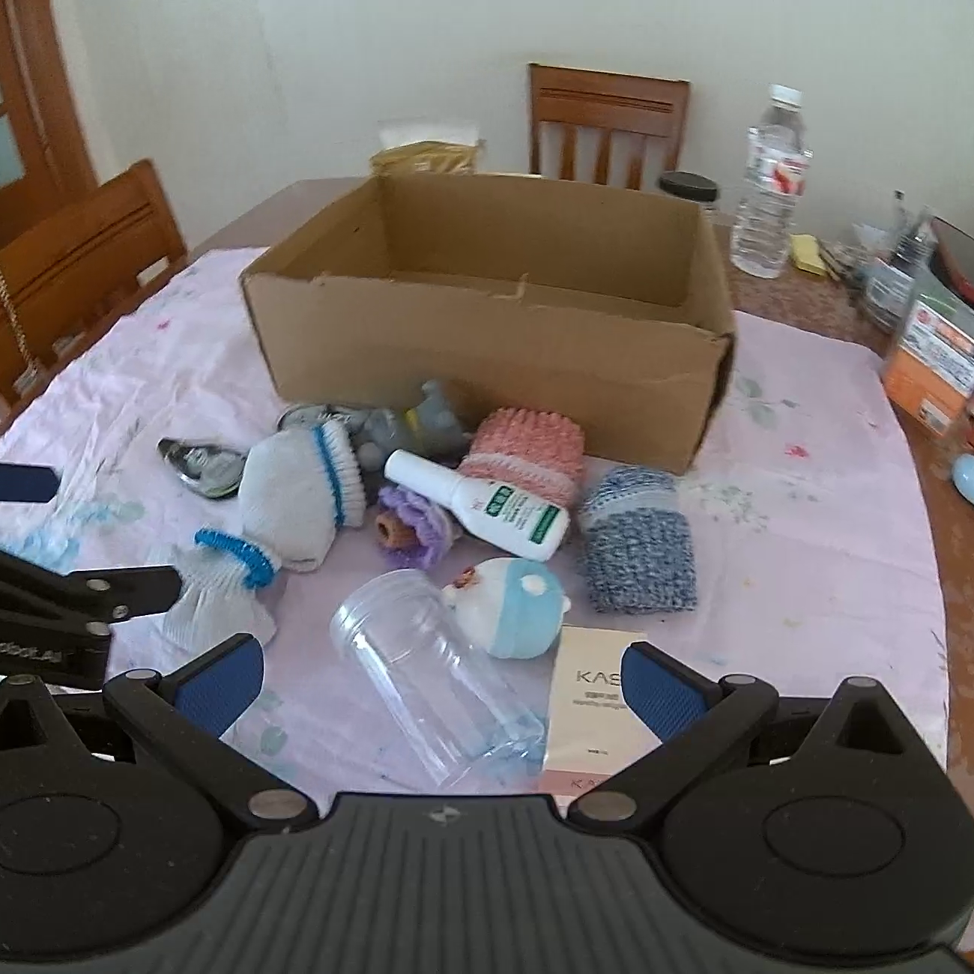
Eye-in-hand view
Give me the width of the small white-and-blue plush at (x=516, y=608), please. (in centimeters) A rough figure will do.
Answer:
~5 cm
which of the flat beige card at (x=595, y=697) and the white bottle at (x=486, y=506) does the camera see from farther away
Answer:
the white bottle
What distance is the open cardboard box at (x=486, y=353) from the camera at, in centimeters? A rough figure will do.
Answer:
~30 cm
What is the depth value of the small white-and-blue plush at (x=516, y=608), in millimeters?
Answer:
~228 mm
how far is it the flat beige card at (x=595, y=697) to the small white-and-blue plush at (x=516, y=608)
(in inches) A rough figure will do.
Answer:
~2 in
